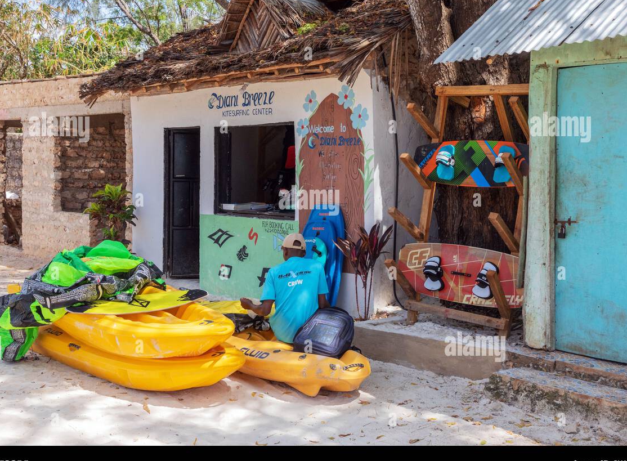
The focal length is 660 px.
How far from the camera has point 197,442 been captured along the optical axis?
422 cm

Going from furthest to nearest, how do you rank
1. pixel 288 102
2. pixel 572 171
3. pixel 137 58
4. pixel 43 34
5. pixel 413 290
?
pixel 43 34 → pixel 137 58 → pixel 288 102 → pixel 413 290 → pixel 572 171

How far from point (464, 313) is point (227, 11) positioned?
4.80 metres

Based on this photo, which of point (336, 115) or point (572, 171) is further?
point (336, 115)

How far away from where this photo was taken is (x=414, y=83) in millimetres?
6987

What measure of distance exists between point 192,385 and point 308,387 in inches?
34.0

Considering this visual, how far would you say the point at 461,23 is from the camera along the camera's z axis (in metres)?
6.33

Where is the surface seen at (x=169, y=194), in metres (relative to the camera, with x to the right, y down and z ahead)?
(-2.02, -0.51, 9.32)

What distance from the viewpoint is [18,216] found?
13.5 metres

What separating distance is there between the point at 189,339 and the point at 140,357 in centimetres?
41

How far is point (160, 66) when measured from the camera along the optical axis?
26.6ft

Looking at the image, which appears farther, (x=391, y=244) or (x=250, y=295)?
(x=250, y=295)

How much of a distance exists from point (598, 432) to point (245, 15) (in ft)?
20.0

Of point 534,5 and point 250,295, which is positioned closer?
point 534,5

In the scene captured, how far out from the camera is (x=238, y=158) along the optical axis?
9.92 metres

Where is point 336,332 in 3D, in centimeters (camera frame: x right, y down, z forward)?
(19, 81, 530)

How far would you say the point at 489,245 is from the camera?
6262 millimetres

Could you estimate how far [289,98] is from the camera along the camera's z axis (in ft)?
24.7

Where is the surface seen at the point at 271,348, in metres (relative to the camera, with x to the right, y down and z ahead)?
(-0.34, 0.95, 5.37)

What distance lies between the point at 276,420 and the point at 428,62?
3.53 m

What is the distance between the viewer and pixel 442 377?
5.50m

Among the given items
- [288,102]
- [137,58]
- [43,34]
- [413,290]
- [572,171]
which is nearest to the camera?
[572,171]

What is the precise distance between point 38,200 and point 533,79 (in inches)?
369
